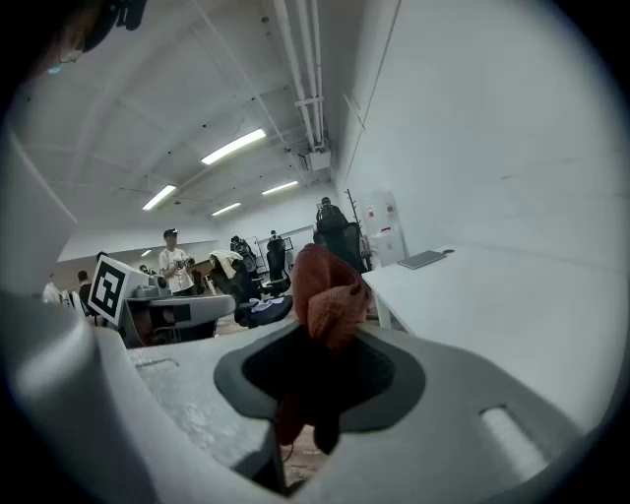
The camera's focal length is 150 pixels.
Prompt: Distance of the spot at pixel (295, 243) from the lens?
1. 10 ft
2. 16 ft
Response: 2.

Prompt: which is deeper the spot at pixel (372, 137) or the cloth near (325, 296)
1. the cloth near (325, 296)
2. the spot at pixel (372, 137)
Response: 2.

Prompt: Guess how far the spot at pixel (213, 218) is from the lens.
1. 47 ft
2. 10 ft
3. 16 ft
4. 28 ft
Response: 3.

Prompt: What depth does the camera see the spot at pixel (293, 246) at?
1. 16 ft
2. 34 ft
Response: 1.

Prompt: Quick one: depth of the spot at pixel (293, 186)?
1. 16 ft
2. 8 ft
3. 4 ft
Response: 1.

